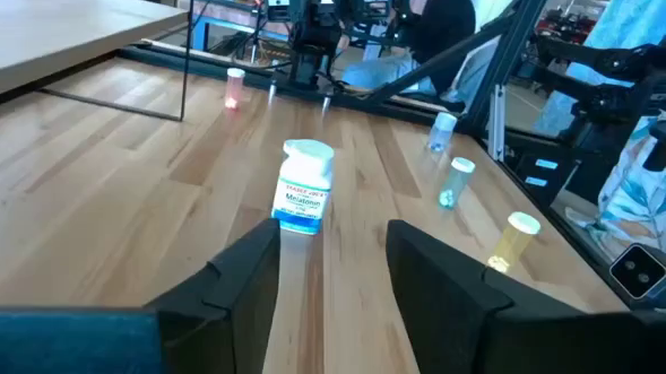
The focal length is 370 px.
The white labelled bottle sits 22.2cm from the gripper's fingertips.
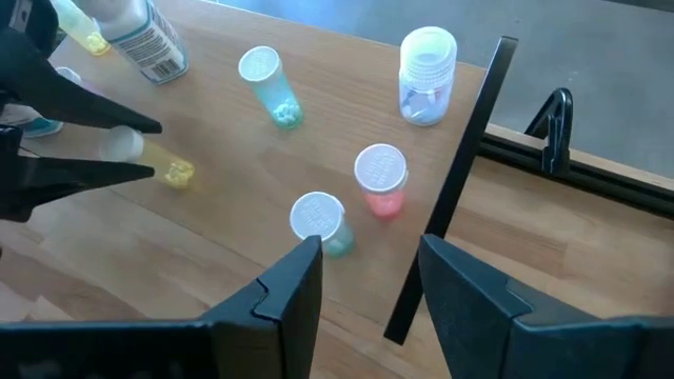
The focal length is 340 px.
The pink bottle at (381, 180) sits 6.9cm from the gripper's fingertips.
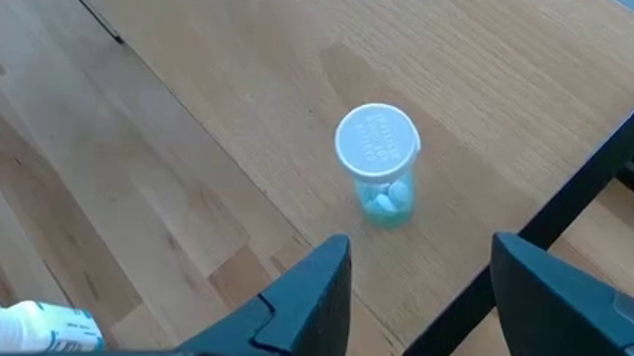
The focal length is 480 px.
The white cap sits 5.3cm from the gripper's fingertips.
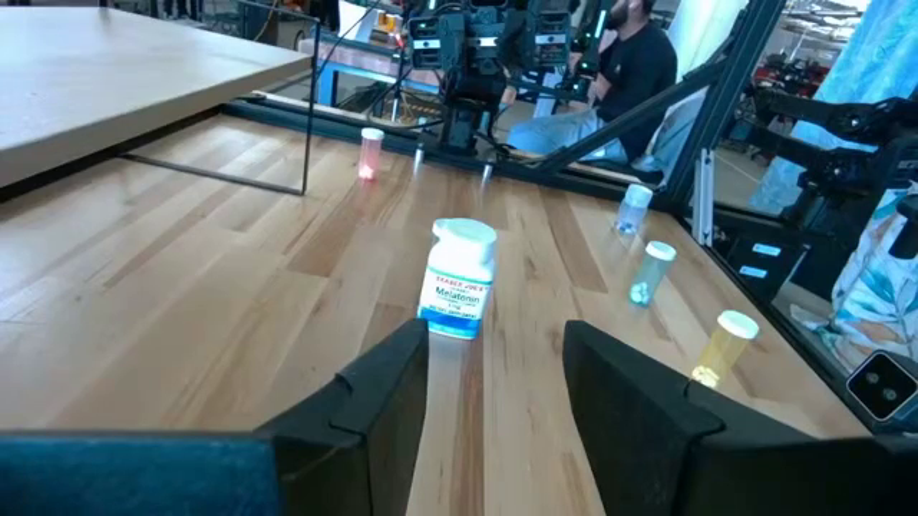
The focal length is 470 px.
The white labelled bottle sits 22.1cm from the gripper's fingertips.
